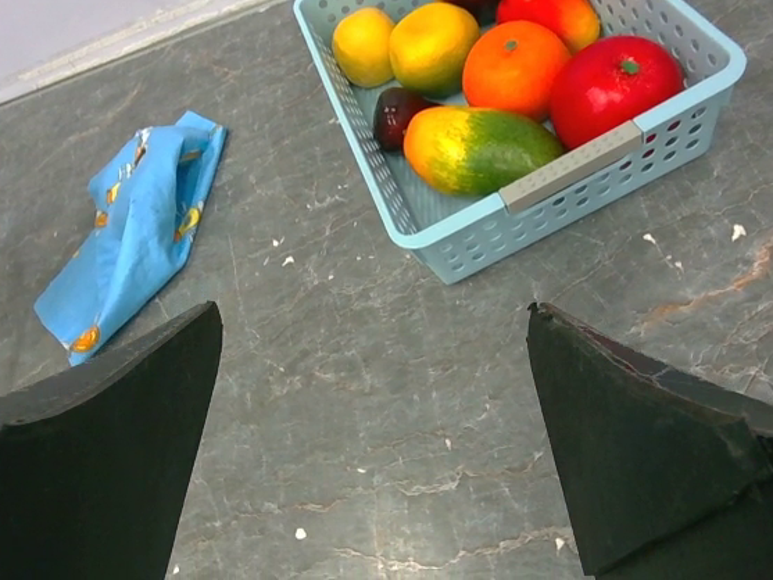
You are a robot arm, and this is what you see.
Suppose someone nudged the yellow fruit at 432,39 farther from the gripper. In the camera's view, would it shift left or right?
Right.

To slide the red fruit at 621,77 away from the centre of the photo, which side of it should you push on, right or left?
Left.

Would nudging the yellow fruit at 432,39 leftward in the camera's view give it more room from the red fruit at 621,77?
Yes.

